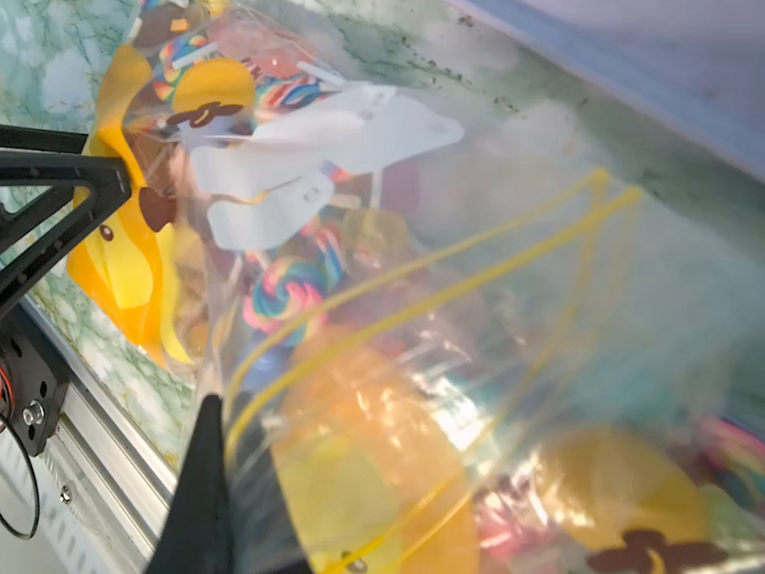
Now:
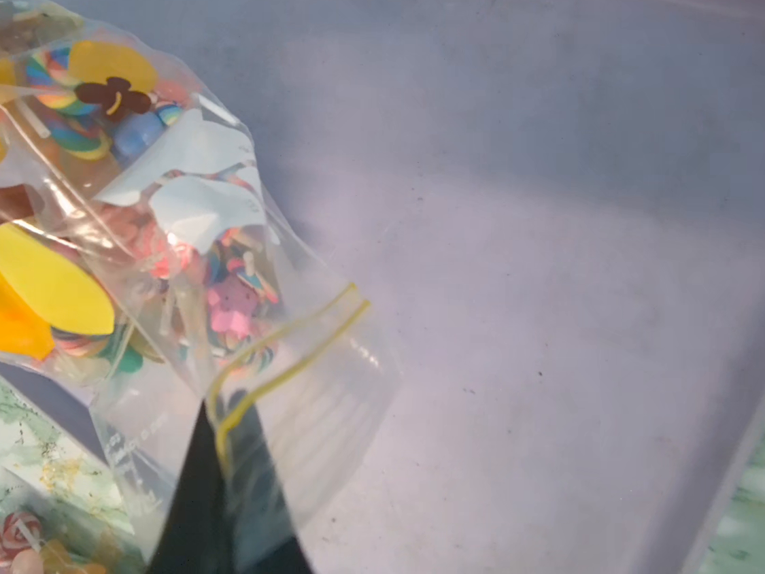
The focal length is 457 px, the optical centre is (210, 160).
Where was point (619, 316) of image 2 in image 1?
out of view
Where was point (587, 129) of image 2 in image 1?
out of view
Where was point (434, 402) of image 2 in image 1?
out of view
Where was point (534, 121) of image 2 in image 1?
out of view
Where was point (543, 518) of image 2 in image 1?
out of view
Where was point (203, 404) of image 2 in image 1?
moved
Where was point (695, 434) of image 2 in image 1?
out of view
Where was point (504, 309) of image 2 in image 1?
out of view
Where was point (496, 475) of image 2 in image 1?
out of view
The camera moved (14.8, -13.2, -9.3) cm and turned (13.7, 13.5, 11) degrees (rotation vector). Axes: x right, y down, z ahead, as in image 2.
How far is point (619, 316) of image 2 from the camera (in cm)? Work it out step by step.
Same point in image 1: out of view, so can't triangulate
Estimated depth ≈ 16.1 cm
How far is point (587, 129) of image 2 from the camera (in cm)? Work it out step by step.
Same point in image 1: out of view, so can't triangulate
Estimated depth ≈ 16.8 cm
